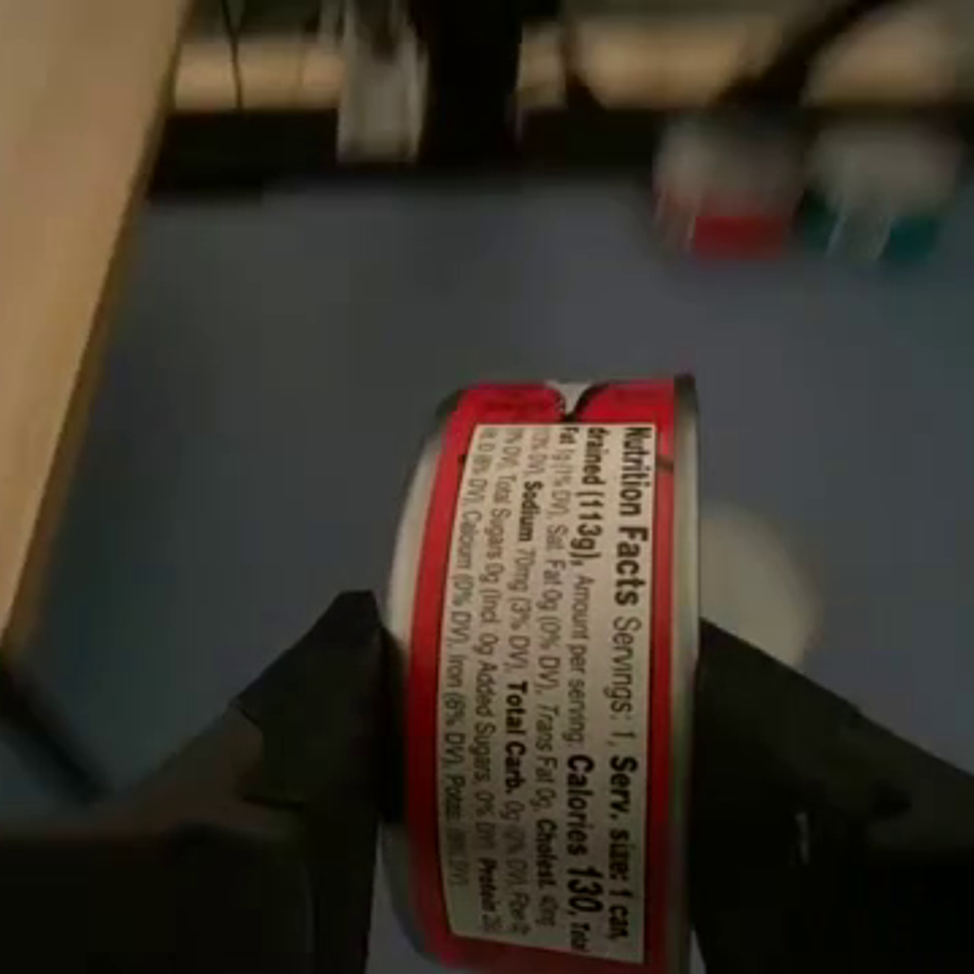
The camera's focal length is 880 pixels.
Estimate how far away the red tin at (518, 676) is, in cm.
8.7
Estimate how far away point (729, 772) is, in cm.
7.7
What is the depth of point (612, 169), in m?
0.560
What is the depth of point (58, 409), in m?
0.225
